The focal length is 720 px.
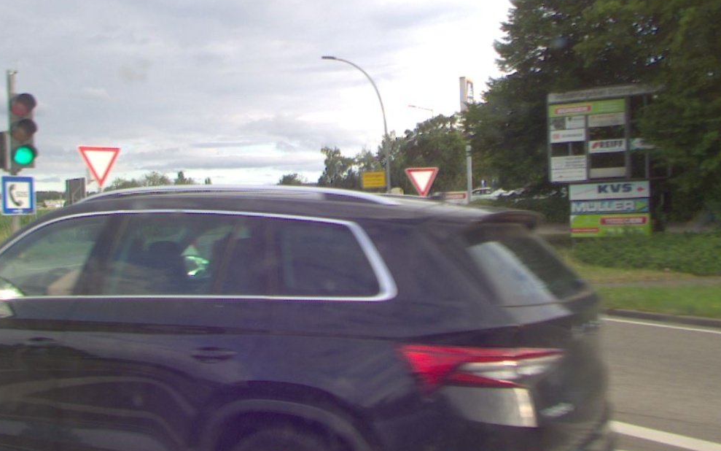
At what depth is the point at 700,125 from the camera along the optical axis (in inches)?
812

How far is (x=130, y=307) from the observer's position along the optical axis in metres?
2.92

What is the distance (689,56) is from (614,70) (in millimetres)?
6741

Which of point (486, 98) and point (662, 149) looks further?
point (486, 98)

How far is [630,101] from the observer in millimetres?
24838

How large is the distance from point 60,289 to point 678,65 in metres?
20.5

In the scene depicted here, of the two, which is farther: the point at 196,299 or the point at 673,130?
the point at 673,130

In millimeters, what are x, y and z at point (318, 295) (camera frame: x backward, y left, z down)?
(-2702, 166, 254)

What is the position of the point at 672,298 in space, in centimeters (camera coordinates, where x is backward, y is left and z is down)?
(-1240, -517, 118)

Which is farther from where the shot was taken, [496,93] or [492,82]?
[492,82]

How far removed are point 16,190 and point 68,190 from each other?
103 ft

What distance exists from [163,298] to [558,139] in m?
24.2

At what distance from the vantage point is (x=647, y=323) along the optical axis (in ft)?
35.5

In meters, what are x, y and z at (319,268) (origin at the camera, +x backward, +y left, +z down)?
(-3.16, 0.19, 0.18)

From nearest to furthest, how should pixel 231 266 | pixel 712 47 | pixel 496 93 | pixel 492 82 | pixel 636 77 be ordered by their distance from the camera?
pixel 231 266 < pixel 712 47 < pixel 636 77 < pixel 496 93 < pixel 492 82

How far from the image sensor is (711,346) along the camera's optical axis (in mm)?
8953

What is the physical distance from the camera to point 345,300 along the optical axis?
106 inches

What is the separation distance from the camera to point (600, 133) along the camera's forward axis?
101 ft

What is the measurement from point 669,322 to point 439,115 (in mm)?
48054

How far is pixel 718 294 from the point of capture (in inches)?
520

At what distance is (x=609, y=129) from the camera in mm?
26208

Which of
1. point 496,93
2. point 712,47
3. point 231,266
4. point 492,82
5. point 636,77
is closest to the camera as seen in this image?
point 231,266

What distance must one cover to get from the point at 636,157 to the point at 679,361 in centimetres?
1896
